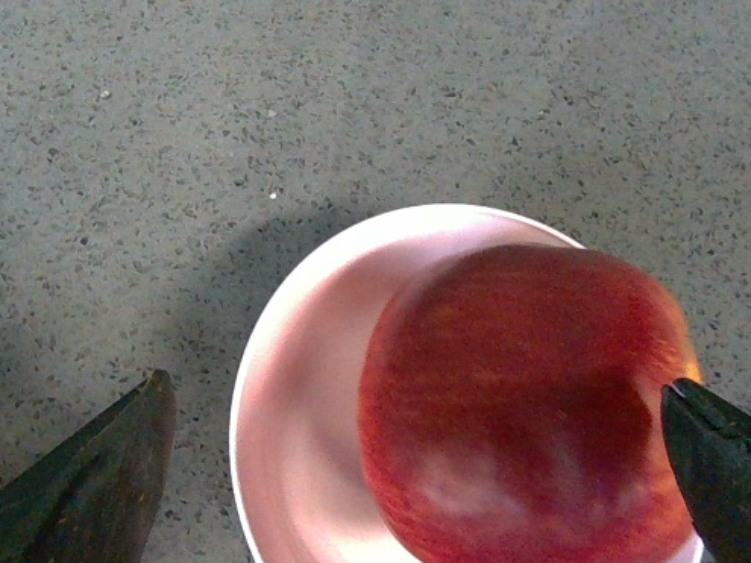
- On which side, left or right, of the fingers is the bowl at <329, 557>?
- left
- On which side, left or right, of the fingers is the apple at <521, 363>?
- right
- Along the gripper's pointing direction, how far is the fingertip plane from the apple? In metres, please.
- 0.009 m
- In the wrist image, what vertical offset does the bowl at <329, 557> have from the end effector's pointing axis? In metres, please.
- 0.077 m down
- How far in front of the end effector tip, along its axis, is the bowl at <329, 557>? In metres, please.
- 0.023 m
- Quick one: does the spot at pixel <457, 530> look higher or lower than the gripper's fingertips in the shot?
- lower
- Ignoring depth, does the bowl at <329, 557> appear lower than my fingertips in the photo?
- yes
